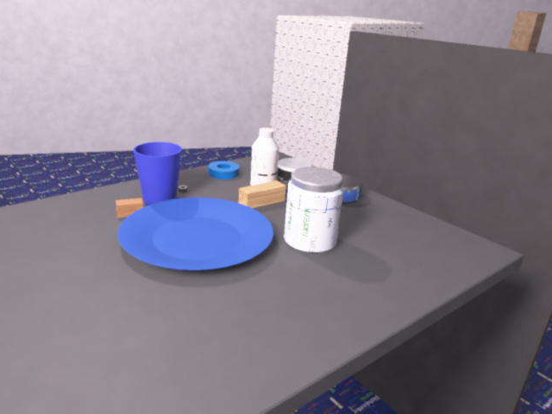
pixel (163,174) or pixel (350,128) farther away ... Pixel (350,128).
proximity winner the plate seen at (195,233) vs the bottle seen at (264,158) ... The plate.
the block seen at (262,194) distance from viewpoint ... 36.0 in.
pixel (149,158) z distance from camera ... 33.1 in.
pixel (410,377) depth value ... 55.1 in.
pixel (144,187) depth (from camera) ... 34.7 in.
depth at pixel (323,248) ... 30.2 in.
